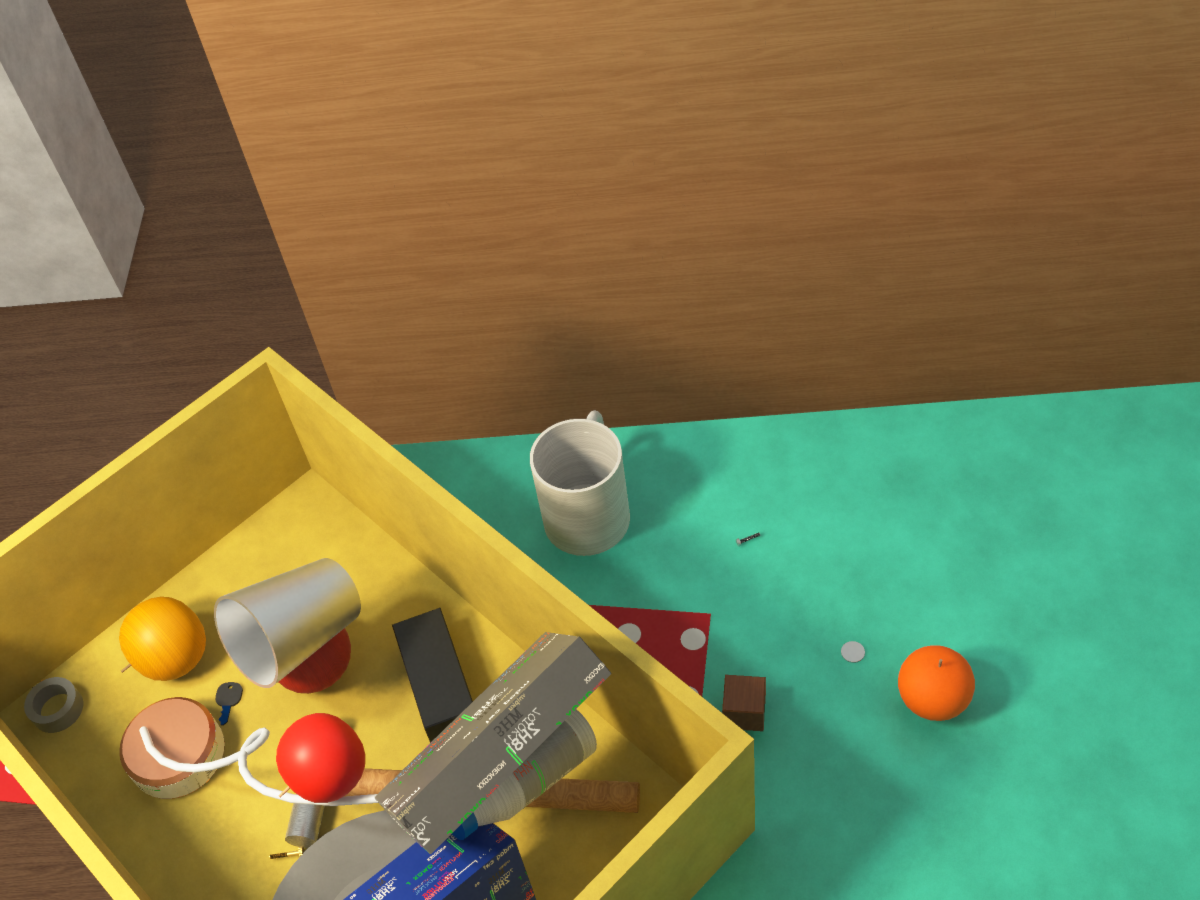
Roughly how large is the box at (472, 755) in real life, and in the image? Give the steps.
Real span: about 18.6 cm
Endpoints: (401, 827), (585, 643)
Span in the image = sqrt((585 - 401)^2 + (827 - 643)^2) = 260 px
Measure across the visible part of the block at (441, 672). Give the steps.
Real span: about 4.6 cm
Endpoints: (410, 683), (460, 666)
Span in the image = sqrt((460 - 410)^2 + (683 - 666)^2) = 53 px
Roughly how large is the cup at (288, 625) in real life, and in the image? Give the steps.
Real span: about 12.1 cm
Endpoints: (225, 649), (359, 599)
Span in the image = sqrt((359 - 225)^2 + (649 - 599)^2) = 143 px
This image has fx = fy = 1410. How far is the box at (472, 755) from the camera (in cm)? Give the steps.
Distance from the camera = focal length * real span / span in the image = 1410 * 18.6 / 260 = 100.9 cm
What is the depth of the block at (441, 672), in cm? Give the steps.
Distance from the camera = focal length * real span / span in the image = 1410 * 4.6 / 53 = 122.4 cm
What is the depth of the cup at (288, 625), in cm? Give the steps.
Distance from the camera = focal length * real span / span in the image = 1410 * 12.1 / 143 = 119.3 cm
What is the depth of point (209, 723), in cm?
123.9
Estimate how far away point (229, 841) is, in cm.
120.7
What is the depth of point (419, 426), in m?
1.98
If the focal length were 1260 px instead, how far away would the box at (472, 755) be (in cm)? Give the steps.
Distance from the camera = focal length * real span / span in the image = 1260 * 18.6 / 260 = 90.1 cm
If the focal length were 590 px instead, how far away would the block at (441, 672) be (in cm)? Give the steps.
Distance from the camera = focal length * real span / span in the image = 590 * 4.6 / 53 = 51.2 cm
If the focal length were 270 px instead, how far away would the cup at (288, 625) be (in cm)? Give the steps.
Distance from the camera = focal length * real span / span in the image = 270 * 12.1 / 143 = 22.8 cm
